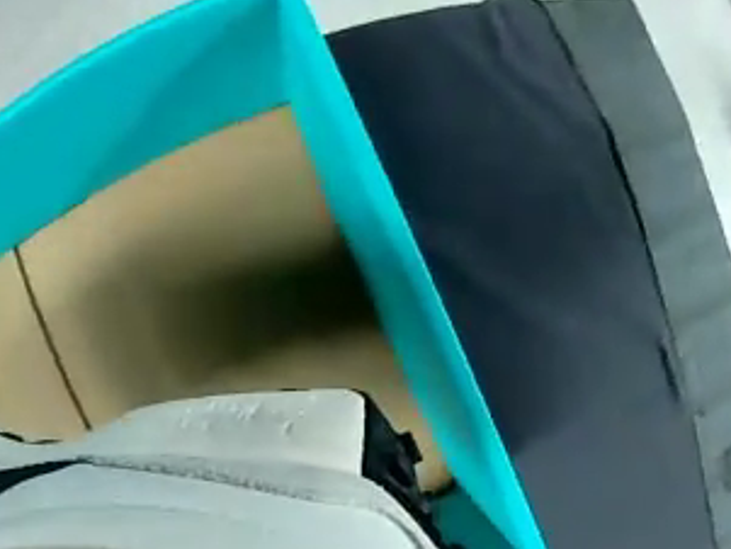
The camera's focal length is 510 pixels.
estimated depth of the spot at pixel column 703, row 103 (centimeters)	122.6
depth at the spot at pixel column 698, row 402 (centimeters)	35.2
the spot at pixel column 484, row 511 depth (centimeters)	26.0
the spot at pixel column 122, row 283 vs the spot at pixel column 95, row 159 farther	spot at pixel column 122, row 283
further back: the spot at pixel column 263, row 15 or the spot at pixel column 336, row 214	spot at pixel column 336, row 214
